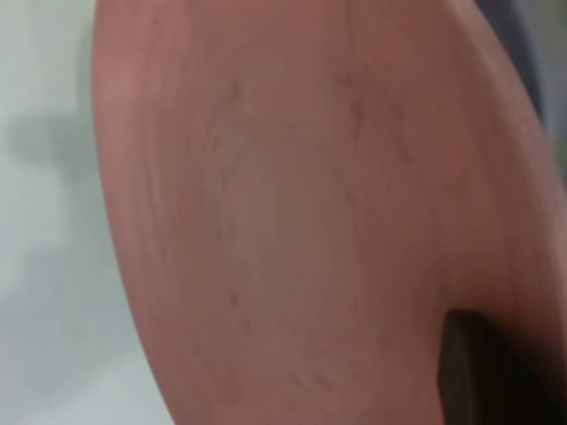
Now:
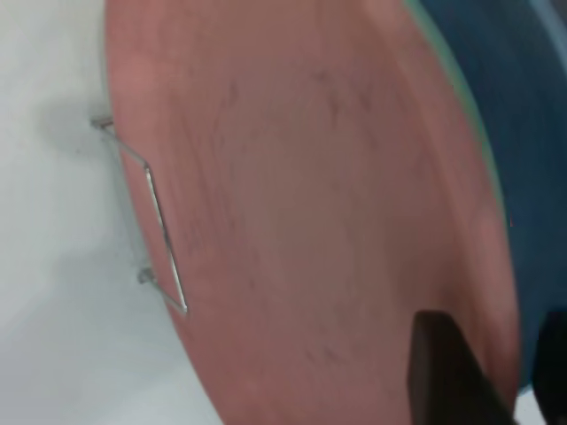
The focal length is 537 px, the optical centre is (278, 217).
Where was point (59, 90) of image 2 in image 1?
[71, 78]
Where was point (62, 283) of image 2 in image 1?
[74, 243]
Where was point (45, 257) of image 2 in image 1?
[60, 220]
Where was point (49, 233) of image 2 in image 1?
[63, 200]
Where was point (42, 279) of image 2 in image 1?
[57, 239]
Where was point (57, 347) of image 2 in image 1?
[70, 299]
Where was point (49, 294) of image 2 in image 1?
[63, 252]
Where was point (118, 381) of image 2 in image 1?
[123, 329]
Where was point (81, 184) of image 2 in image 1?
[90, 158]
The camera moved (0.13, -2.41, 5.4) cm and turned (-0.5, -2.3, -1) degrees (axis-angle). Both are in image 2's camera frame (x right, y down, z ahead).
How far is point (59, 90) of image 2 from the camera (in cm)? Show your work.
Match in image 1: (71, 78)
Lens distortion: small
Corrected for the turn = (71, 78) rotated by (0.5, 2.3, 1) degrees = (97, 72)
Parallax in x = 97 − 59 = 38 px
Pixels from centre = 97 − 278 = -181 px
Depth = (focal length × move right − pixels from centre × move ahead) / parallax = (537 × 0.13 − (-181) × 5.4) / 38 = (69.81 − (-977.4)) / 38 = 1047.21 / 38 = 27.6 cm
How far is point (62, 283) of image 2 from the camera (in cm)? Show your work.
Match in image 1: (74, 243)
Lens distortion: small
Corrected for the turn = (74, 243) rotated by (0.5, 2.3, 1) degrees = (98, 235)
Parallax in y = 235 − 283 = -48 px
Pixels from centre = 235 − 217 = 18 px
Depth = (focal length × move down − pixels from centre × move ahead) / parallax = (537 × (-2.41) − 18 × 5.4) / (-48) = (-1294.17 − 97.2) / (-48) = -1391.37 / (-48) = 29.0 cm
